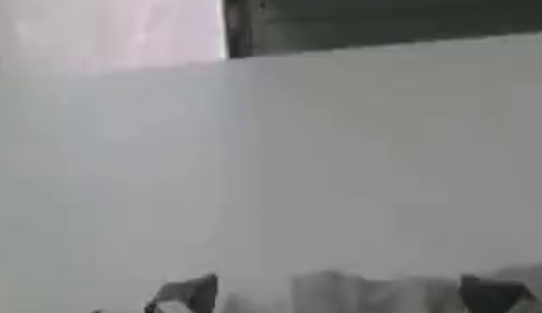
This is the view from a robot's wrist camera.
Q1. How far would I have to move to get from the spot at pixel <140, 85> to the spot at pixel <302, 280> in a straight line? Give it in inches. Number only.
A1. 8.5

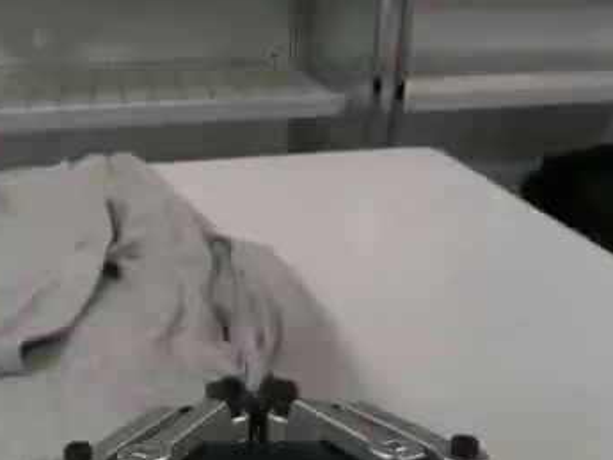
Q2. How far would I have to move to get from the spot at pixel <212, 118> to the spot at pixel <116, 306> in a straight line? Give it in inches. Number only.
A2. 32.3

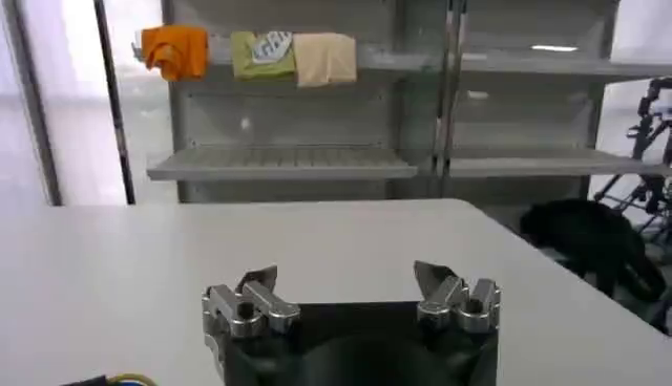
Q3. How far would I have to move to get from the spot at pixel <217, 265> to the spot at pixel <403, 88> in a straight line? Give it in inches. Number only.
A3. 48.3

